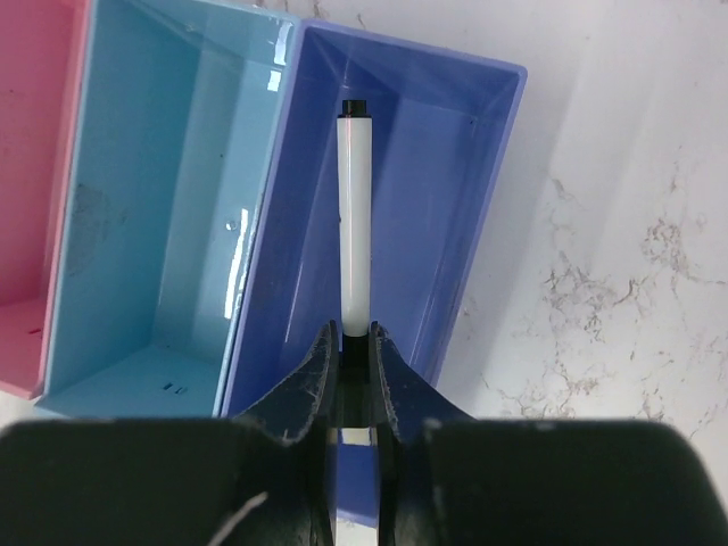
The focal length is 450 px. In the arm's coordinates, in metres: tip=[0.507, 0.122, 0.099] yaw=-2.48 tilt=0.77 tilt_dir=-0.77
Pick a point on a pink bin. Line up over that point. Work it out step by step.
Pink bin: pixel (41, 31)
Going straight down, the gripper lands at: (356, 336)
Offset right in the image ≈ -0.162 m
Offset up in the image ≈ 0.132 m
Image right, in the arm's axes = (cos(yaw), sin(yaw)) = (cos(-2.48), sin(-2.48)) = (-0.789, -0.614)
Image up, in the arm's axes = (-sin(yaw), cos(yaw)) = (0.614, -0.789)
Move = offset right × image right + offset up × image up = -0.162 × (-0.789, -0.614) + 0.132 × (0.614, -0.789) = (0.209, -0.005) m
New position = tip + move = (0.507, 0.122) + (0.209, -0.005) = (0.716, 0.117) m
Distance to move = √(0.209² + (-0.005)²) = 0.209 m
Lined up to begin with (within 0.02 m)? 0.209 ≥ 0.02, so no
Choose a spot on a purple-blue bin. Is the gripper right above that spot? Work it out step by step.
Purple-blue bin: pixel (440, 105)
Going straight down, the gripper lands at: (356, 336)
Offset right in the image ≈ 0.030 m
Offset up in the image ≈ 0.091 m
Image right, in the arm's axes = (cos(yaw), sin(yaw)) = (cos(-2.48), sin(-2.48)) = (-0.789, -0.614)
Image up, in the arm's axes = (-sin(yaw), cos(yaw)) = (0.614, -0.789)
Move = offset right × image right + offset up × image up = 0.030 × (-0.789, -0.614) + 0.091 × (0.614, -0.789) = (0.032, -0.090) m
New position = tip + move = (0.507, 0.122) + (0.032, -0.090) = (0.539, 0.032) m
Distance to move = √(0.032² + (-0.090)²) = 0.096 m
Lined up (within 0.02 m)? 0.096 ≥ 0.02, so no
